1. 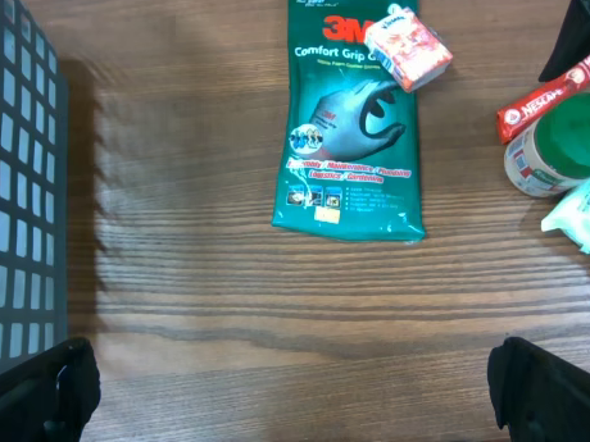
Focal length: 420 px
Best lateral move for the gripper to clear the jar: left.
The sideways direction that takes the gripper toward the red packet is right.
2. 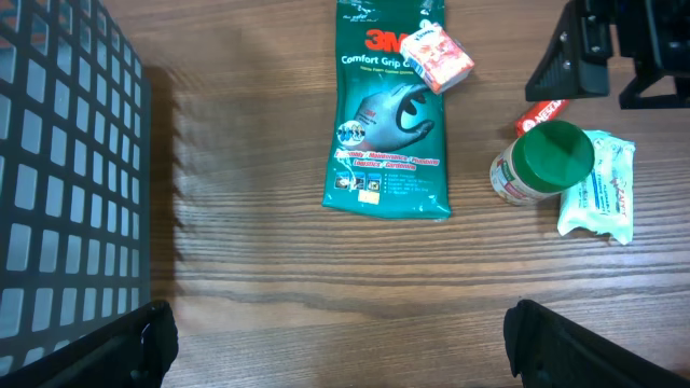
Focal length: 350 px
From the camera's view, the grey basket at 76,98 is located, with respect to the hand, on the left.
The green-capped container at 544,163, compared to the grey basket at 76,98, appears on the right side in the image.
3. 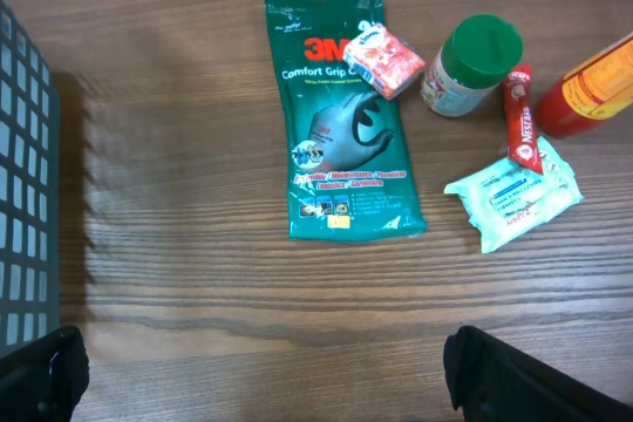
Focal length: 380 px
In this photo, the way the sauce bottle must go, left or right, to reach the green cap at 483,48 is left.
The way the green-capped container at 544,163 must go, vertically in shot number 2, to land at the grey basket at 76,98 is up.
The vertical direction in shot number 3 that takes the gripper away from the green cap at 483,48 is down.
